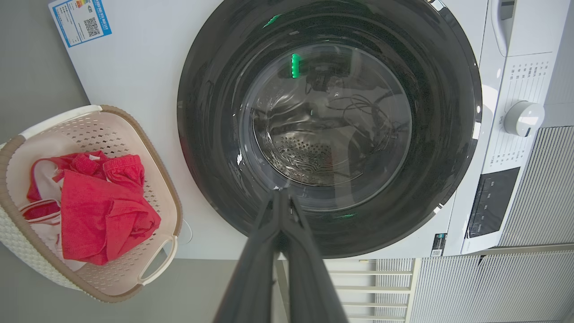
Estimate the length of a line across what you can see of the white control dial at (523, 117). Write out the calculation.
Actual span ≈ 5.1 cm
Edges: (519, 136), (528, 101)
Span in pixels = √((528 - 519)² + (136 - 101)²) = 36 px
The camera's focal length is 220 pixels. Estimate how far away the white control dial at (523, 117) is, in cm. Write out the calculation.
Distance = focal length × actual span / span in pixels = 220 × 5.1 / 36 = 31.2 cm
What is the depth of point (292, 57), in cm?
31.5
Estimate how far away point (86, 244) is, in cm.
28.1
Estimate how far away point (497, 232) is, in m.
0.416
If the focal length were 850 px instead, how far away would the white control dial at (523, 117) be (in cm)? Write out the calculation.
Distance = focal length × actual span / span in pixels = 850 × 5.1 / 36 = 120.4 cm
